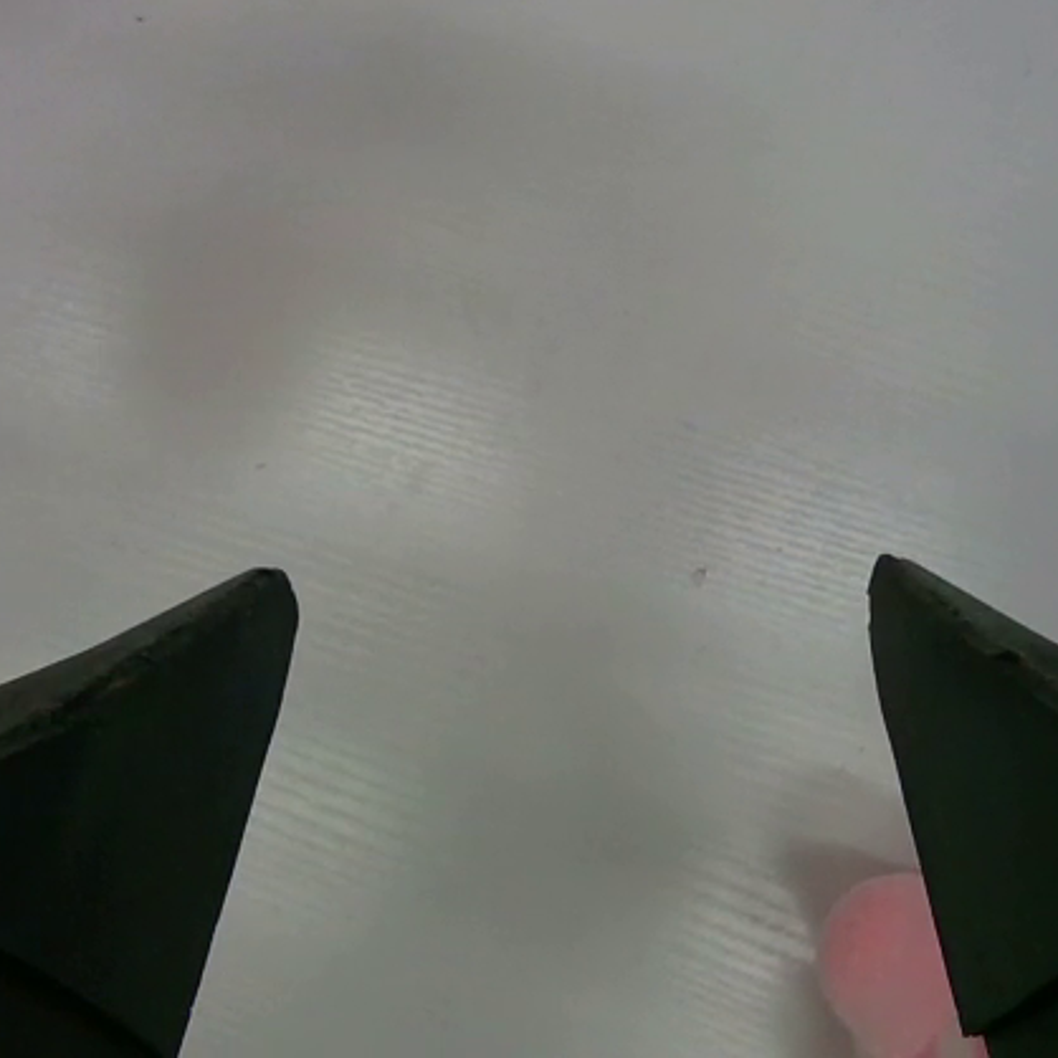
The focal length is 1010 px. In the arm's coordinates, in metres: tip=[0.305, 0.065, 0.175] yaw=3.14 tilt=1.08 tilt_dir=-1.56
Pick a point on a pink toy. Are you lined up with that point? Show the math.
Pink toy: at (887, 983)
Going straight down, the gripper lands at: (618, 625)
Offset right in the picture ≈ 0.063 m
Offset up in the picture ≈ -0.086 m
Picture right, in the arm's axes = (cos(yaw), sin(yaw)) = (cos(3.14), sin(3.14)) = (-1.000, 0.002)
Picture up, in the arm's axes = (-sin(yaw), cos(yaw)) = (-0.002, -1.000)
Move = offset right × picture right + offset up × picture up = 0.063 × (-1.000, 0.002) + (-0.086) × (-0.002, -1.000) = (-0.063, 0.086) m
Goal = tip + move = (0.305, 0.065) + (-0.063, 0.086) = (0.242, 0.151) m
Length of the move = √((-0.063)² + 0.086²) = 0.107 m
Lined up (within 0.02 m)? 0.107 ≥ 0.02, so no
